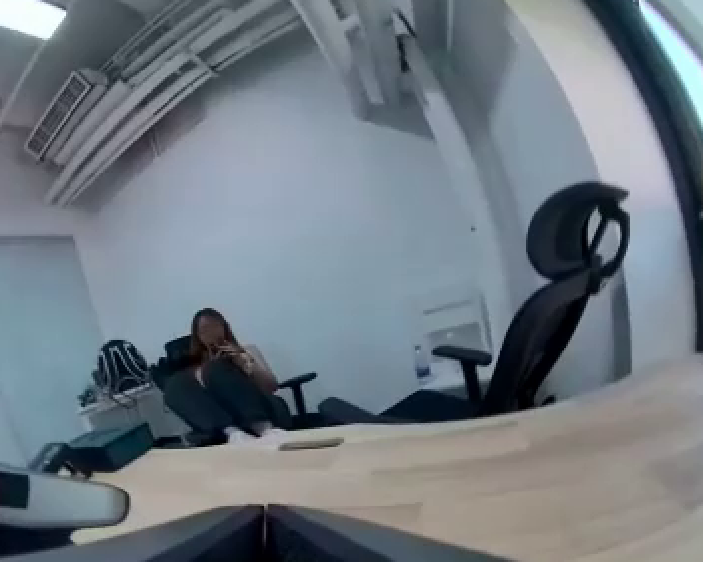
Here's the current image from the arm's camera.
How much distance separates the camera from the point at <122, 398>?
I'd say 1.541m.

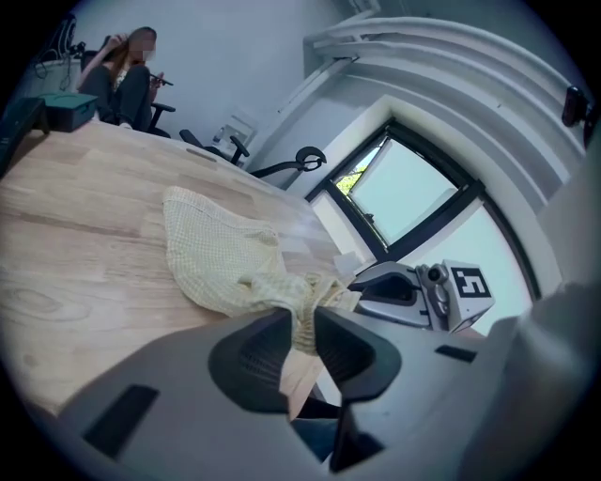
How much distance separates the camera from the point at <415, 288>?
I'd say 0.150m.

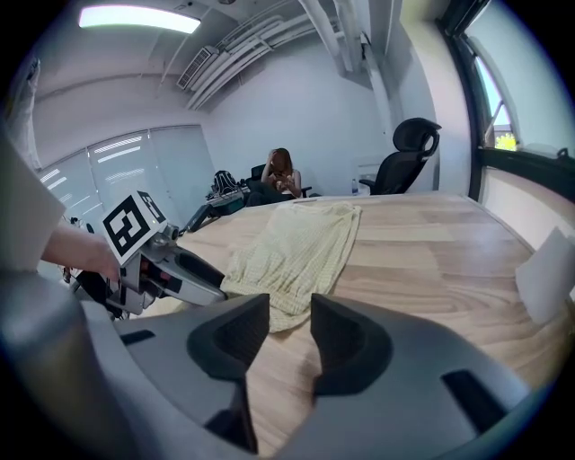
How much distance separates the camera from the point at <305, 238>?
I'd say 0.288m.

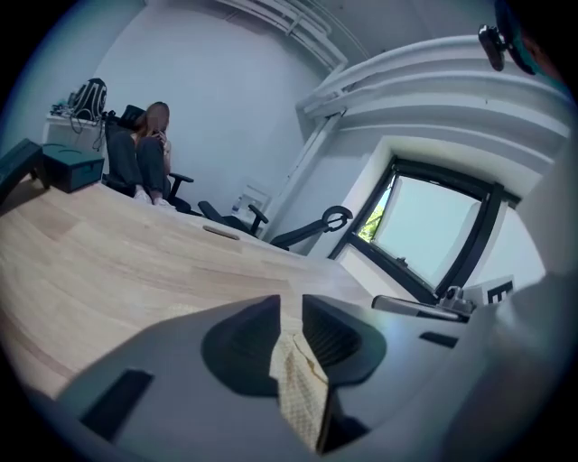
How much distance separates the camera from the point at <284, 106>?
I'd say 1.383m.

